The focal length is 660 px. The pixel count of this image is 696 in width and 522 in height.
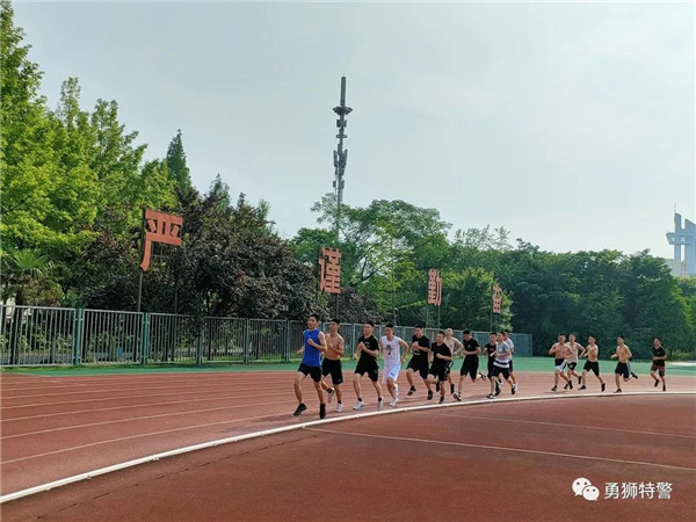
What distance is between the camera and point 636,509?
6.28 m

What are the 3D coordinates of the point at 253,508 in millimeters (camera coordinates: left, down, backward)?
(838, 2195, -5875)

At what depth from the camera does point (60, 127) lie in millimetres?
32656

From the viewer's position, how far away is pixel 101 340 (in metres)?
24.2

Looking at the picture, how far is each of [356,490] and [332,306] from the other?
36.9m

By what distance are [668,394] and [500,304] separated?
113 ft

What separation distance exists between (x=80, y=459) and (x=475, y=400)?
10.9 meters

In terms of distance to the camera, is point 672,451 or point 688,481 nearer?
point 688,481

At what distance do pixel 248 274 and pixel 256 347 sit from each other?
11.7 feet

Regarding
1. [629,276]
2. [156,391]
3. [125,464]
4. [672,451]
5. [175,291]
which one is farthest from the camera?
[629,276]

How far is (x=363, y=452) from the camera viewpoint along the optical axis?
344 inches

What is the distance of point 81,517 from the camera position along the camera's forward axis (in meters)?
5.46

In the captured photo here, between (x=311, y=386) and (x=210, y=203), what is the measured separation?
17252 millimetres

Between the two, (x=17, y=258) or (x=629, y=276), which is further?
(x=629, y=276)

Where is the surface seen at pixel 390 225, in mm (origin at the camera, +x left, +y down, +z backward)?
(-3520, -2942, -55125)

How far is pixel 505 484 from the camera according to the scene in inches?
280

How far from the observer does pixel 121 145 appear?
1631 inches

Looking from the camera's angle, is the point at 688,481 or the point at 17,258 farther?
the point at 17,258

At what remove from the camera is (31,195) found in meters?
25.3

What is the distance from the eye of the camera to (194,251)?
97.8ft

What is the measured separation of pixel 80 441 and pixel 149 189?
3420 cm

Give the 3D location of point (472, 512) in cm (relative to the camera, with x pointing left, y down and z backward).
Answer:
(-112, 225, -595)

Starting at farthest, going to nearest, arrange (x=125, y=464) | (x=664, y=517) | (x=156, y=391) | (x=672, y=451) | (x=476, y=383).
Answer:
(x=476, y=383), (x=156, y=391), (x=672, y=451), (x=125, y=464), (x=664, y=517)
